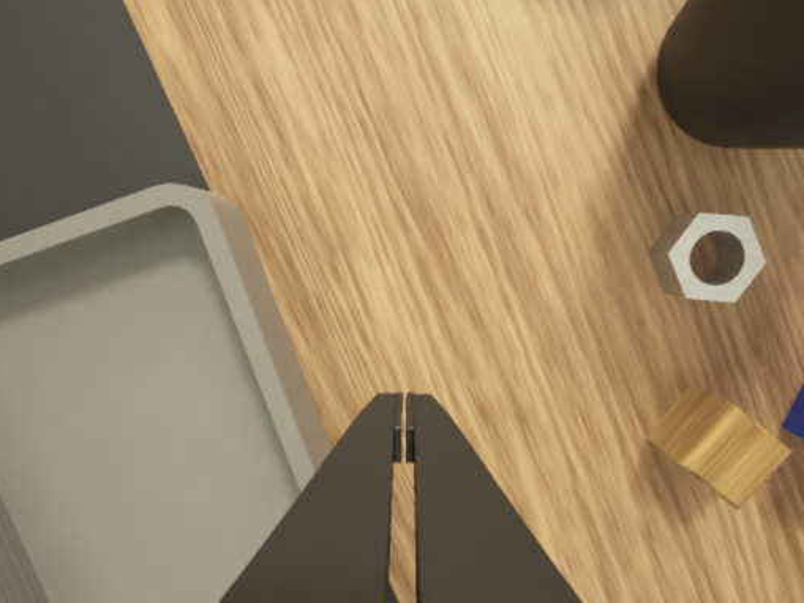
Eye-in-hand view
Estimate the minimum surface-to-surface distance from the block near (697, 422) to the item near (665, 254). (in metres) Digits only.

0.036

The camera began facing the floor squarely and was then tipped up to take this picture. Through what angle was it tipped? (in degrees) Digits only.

7

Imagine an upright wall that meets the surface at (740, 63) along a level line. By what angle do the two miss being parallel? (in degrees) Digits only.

5

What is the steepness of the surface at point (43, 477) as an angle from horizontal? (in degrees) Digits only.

0

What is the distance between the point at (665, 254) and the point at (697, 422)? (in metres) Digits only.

0.065

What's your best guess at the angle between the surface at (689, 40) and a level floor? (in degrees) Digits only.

82

